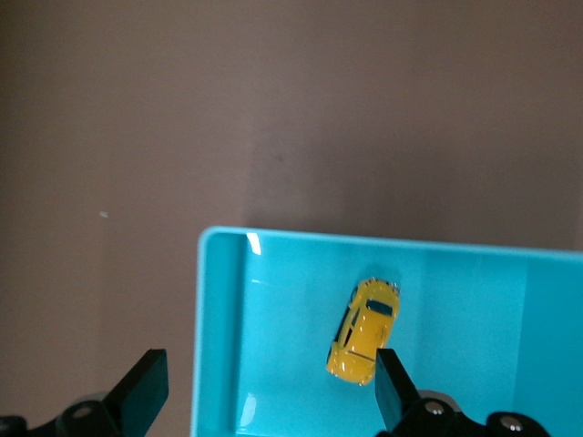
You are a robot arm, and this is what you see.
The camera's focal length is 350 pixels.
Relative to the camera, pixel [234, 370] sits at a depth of 0.368 m.
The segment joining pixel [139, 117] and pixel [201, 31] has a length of 0.108 m.
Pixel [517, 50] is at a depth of 0.344 m.
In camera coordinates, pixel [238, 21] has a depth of 0.353 m.
